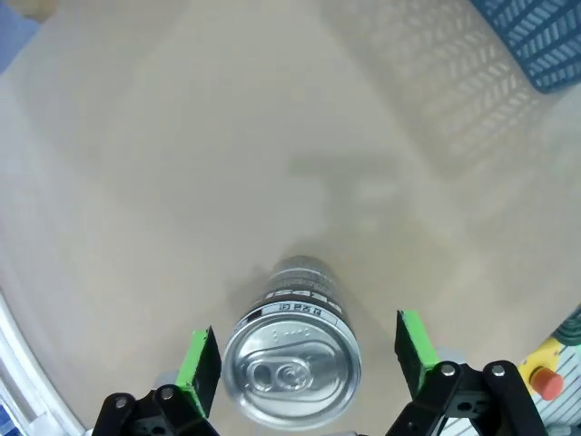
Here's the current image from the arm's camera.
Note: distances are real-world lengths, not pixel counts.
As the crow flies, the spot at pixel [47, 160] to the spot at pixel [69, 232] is 79 millimeters.
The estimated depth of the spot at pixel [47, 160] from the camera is 254 millimeters.
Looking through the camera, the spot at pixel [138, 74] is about 245 millimeters away.
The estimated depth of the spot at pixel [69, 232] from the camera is 259 millimeters.
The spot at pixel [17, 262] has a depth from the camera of 264 millimeters.
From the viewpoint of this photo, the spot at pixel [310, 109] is 243 millimeters away.
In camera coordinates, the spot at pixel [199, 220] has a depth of 253 millimeters.
